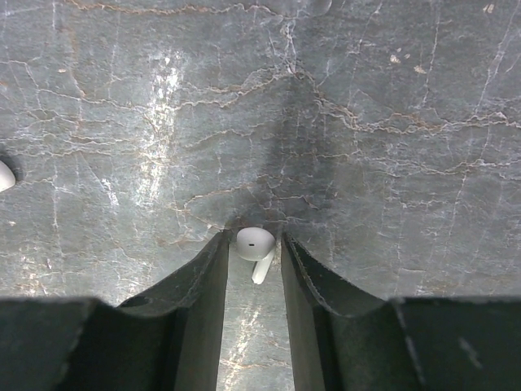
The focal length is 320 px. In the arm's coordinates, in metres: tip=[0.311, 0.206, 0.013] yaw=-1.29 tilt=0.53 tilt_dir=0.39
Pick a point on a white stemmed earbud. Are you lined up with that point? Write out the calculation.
White stemmed earbud: at (256, 242)
Where the gripper would land: (254, 240)
Gap right in the picture ≈ 0.000 m
Gap up in the picture ≈ 0.000 m
Picture right, in the arm's axes = (cos(yaw), sin(yaw)) = (cos(-1.29), sin(-1.29)) = (0.277, -0.961)
Picture up, in the arm's axes = (-sin(yaw), cos(yaw)) = (0.961, 0.277)
Move = gap right · picture right + gap up · picture up = 0.000 · (0.277, -0.961) + 0.000 · (0.961, 0.277) = (0.000, 0.000) m
New position = tip + move = (0.311, 0.206) + (0.000, 0.000) = (0.311, 0.206) m
Length of the move = √(0.000² + 0.000²) = 0.000 m
Lined up (within 0.02 m)? 0.000 < 0.02, so yes
